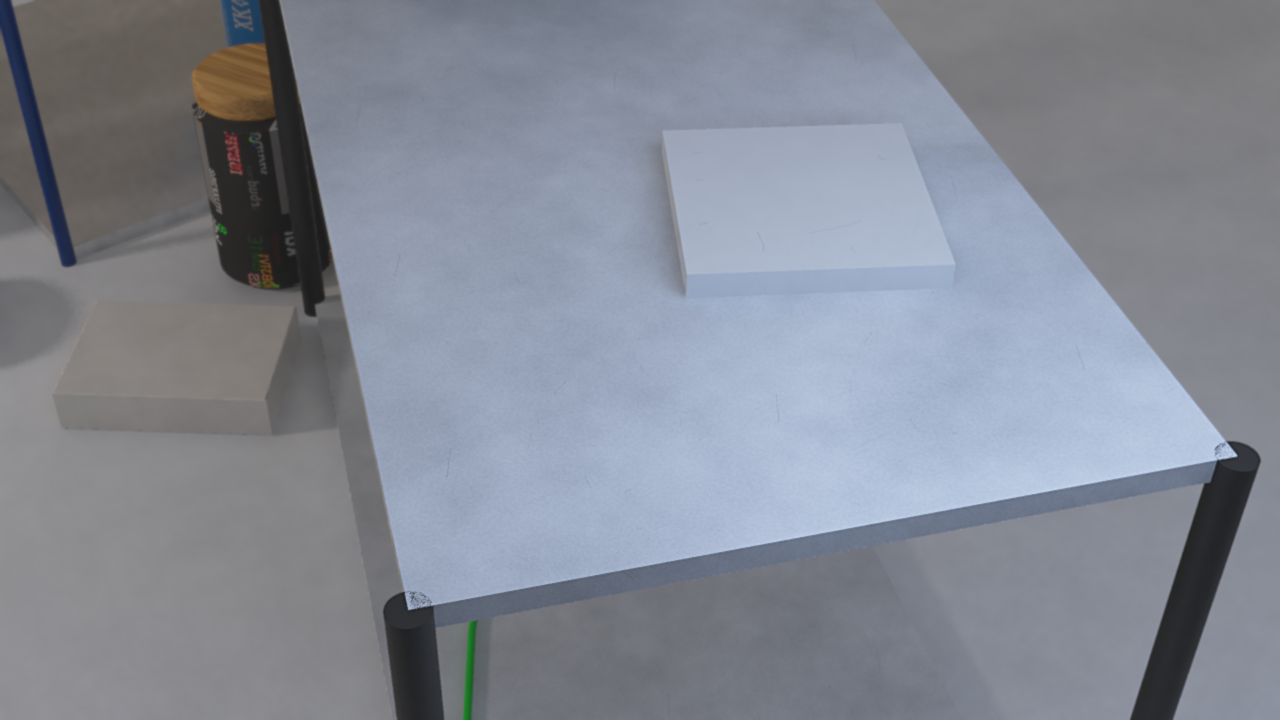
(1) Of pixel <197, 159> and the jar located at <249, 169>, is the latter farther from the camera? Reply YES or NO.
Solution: NO.
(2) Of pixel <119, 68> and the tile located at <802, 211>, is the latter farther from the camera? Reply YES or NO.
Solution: NO.
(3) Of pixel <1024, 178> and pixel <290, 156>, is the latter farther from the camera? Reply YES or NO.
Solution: NO.
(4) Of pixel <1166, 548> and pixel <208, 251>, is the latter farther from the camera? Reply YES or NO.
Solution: YES.
